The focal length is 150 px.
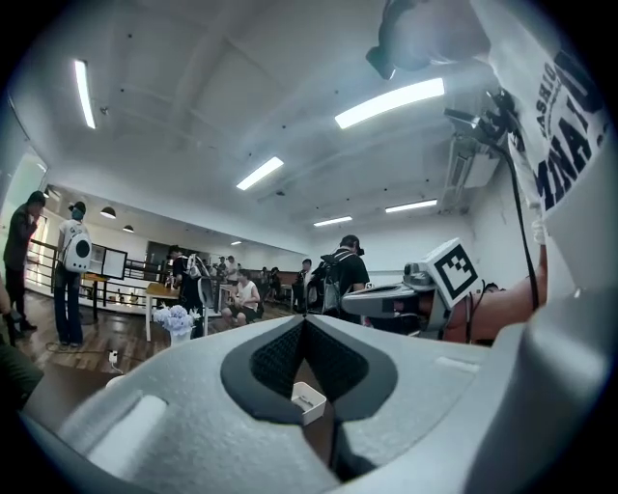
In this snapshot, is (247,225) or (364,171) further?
(247,225)

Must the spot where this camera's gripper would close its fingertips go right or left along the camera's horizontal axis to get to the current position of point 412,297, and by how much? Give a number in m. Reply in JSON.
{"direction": "right", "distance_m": 0.133}

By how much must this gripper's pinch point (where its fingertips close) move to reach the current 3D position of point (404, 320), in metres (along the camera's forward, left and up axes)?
(0.058, -0.127, -0.052)

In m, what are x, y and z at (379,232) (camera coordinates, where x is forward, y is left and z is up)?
(4.389, -2.315, 0.429)

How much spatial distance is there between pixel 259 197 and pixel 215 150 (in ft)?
6.005

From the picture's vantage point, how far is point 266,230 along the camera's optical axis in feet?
14.512

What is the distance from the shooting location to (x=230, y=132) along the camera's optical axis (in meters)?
2.197

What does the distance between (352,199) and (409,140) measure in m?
2.102

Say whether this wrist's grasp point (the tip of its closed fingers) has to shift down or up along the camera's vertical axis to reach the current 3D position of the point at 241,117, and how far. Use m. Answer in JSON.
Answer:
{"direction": "up", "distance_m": 2.280}

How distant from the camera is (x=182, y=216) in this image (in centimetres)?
256.1

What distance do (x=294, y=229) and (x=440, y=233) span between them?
4825mm

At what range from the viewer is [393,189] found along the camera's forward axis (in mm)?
3233

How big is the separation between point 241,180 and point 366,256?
4019mm

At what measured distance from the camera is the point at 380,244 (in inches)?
168.82

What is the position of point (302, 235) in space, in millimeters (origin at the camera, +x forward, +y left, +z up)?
(5756, 153, 378)

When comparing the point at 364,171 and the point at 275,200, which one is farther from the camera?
the point at 275,200

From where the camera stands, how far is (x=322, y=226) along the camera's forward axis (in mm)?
5586

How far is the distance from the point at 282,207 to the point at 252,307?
324.9cm

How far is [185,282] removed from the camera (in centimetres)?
170.8

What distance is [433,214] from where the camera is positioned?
3.548m

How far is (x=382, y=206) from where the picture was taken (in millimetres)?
4039

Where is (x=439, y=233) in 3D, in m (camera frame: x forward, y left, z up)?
(3.394, -3.880, 0.334)

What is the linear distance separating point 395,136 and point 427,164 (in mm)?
1037

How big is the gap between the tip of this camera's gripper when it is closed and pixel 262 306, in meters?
3.011

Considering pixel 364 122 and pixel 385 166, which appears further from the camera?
pixel 385 166

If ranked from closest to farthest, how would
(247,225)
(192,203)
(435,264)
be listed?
(435,264), (192,203), (247,225)

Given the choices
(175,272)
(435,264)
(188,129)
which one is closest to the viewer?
(435,264)
